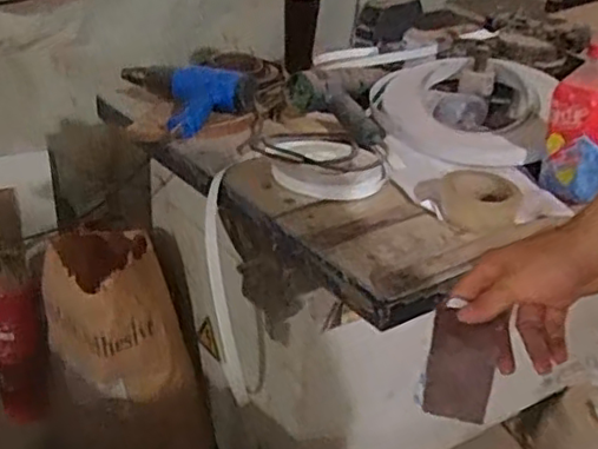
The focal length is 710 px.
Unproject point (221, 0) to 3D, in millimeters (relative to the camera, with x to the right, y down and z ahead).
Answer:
(-212, -606, 1906)

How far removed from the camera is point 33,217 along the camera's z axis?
178.5 centimetres

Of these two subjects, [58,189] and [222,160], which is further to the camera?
[58,189]

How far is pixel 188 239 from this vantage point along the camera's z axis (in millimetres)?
1435

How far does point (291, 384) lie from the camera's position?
1235 mm

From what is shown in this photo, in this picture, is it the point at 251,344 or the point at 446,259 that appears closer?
the point at 446,259

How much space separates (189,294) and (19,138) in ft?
2.054

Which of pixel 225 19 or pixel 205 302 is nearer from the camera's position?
pixel 205 302

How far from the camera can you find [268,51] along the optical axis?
6.885 ft

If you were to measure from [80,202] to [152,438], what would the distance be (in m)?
0.719

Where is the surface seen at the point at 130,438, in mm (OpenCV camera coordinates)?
(-347, 441, 1437)

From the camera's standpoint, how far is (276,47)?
2.123 meters

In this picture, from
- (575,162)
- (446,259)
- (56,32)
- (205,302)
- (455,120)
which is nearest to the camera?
(446,259)

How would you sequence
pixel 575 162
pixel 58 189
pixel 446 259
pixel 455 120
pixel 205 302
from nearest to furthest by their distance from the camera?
pixel 446 259, pixel 575 162, pixel 455 120, pixel 205 302, pixel 58 189

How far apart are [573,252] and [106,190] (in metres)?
1.538

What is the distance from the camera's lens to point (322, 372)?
1.228m

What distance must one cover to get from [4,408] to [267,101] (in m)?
1.015

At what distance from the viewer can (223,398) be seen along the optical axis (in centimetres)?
150.2

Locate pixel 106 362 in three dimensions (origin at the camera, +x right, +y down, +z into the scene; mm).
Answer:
(-341, 245, 1231)

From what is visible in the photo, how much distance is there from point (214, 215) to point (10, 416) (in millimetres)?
967

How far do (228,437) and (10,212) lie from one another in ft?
2.581

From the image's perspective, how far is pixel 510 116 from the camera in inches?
55.55

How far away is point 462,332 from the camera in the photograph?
611 mm
